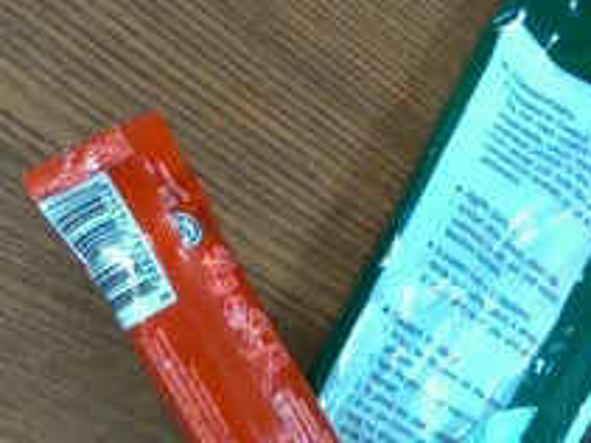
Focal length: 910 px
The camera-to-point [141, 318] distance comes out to 18.7 centimetres.
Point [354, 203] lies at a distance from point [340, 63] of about 3.3 centimetres.
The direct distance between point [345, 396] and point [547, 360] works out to 5.7 centimetres.
